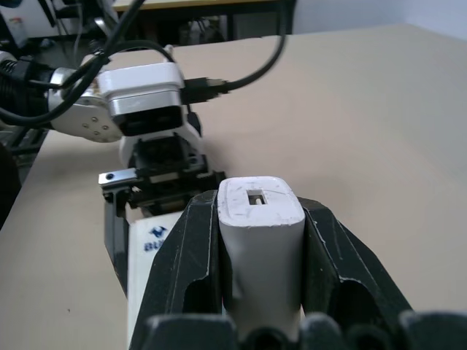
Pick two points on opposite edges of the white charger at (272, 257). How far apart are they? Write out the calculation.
Real size ≈ 1.8 cm
Opposite edges: (229, 257), (301, 257)
Size in pixels = 301 − 229 = 72 px
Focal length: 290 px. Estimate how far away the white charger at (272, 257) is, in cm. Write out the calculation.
Distance = focal length × real size / size in pixels = 290 × 1.8 / 72 = 7.2 cm
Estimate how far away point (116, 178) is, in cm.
19.9
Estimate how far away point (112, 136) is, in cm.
28.6
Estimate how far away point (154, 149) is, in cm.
20.7
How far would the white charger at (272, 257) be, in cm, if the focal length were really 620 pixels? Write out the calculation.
Distance = focal length × real size / size in pixels = 620 × 1.8 / 72 = 15.5 cm
